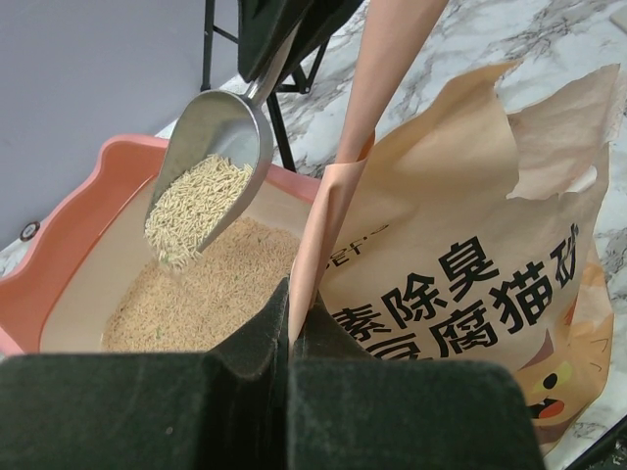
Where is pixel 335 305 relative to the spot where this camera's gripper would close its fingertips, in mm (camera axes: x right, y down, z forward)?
(14, 7, 3)

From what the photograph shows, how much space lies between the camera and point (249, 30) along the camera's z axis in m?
0.233

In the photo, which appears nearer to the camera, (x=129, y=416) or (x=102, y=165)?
(x=129, y=416)

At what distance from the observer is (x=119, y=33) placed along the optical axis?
579 millimetres

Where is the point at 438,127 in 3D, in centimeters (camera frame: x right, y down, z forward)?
(4.1, -3.7, 12.7)

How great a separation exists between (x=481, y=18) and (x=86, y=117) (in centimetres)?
62.9

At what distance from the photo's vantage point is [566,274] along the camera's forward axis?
17.0 cm

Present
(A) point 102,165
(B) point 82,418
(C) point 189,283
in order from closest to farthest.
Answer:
1. (B) point 82,418
2. (A) point 102,165
3. (C) point 189,283

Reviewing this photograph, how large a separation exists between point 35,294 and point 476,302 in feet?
1.359

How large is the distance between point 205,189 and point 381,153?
18.4 centimetres

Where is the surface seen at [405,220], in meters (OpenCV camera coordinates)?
(0.033, -0.007, 0.143)

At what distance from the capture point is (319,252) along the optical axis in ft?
0.322

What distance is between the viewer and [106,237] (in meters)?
0.450

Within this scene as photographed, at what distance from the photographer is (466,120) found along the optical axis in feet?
0.411

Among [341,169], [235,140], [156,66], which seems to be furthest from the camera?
[156,66]

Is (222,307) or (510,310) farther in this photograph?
(222,307)

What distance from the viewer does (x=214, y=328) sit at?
16.14 inches

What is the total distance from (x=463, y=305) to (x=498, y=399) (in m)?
0.138

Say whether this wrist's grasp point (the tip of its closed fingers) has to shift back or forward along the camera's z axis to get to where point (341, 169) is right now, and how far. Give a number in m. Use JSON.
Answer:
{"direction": "back", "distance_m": 0.057}

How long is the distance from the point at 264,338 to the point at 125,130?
2.280 feet

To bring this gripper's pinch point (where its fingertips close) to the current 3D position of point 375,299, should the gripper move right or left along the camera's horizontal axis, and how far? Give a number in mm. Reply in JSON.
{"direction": "right", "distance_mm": 30}

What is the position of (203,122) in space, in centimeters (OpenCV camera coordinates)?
(-8.3, -8.6, 28.1)

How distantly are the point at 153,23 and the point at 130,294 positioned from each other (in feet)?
1.388

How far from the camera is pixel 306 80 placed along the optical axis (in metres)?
0.549

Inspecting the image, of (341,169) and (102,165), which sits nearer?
(341,169)

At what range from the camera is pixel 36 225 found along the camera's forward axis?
0.665m

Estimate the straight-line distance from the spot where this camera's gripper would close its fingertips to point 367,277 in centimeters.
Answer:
2.7
